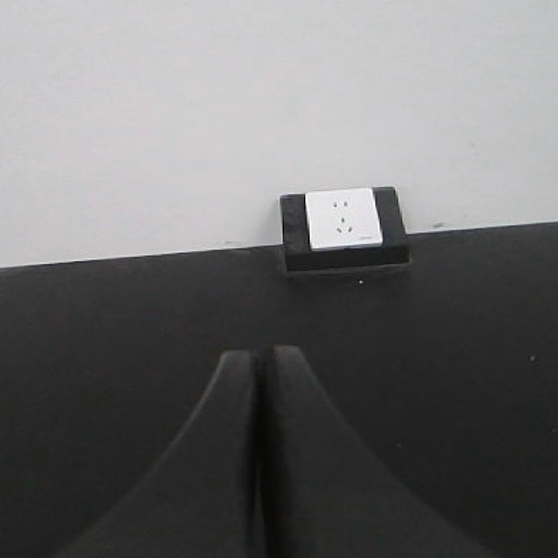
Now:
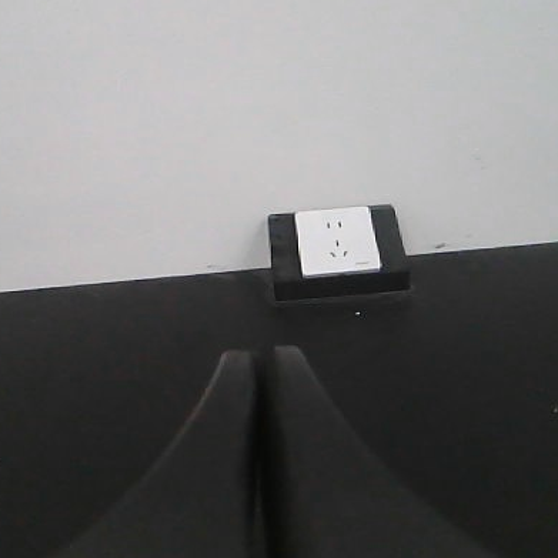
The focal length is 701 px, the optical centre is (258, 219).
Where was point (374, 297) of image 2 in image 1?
[376, 269]
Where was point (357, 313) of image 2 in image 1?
[360, 281]
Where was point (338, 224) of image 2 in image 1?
[344, 204]
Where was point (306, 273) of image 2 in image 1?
[314, 246]
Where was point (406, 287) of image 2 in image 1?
[405, 260]
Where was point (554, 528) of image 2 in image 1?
[522, 450]
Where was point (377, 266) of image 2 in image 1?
[379, 241]
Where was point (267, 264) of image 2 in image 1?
[279, 241]
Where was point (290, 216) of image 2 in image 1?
[301, 196]
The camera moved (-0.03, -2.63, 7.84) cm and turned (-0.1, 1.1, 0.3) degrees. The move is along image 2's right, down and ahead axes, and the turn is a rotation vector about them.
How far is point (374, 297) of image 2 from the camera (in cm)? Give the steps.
In image 1: (376, 269)
Lens distortion: small
Corrected for the turn = (376, 269) rotated by (0.1, -1.1, -0.3) degrees = (362, 267)
Disparity in y = 267 - 297 = -30 px
Pixels from centre = 267 - 219 = 48 px
Depth = (focal length × move down - pixels from centre × move ahead) / disparity = (701 × (-2.63) - 48 × 7.84) / (-30) = (-1843.63 - 376.32) / (-30) = -2219.95 / (-30) = 74.0 cm
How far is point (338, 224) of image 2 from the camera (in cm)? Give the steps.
In image 1: (344, 204)
Lens distortion: small
Corrected for the turn = (344, 204) rotated by (0.1, -1.1, -0.3) degrees = (330, 202)
Disparity in y = 202 - 224 = -22 px
Pixels from centre = 202 - 219 = -17 px
Depth = (focal length × move down - pixels from centre × move ahead) / disparity = (701 × (-2.63) - (-17) × 7.84) / (-22) = (-1843.63 - (-133.28)) / (-22) = -1710.35 / (-22) = 77.7 cm
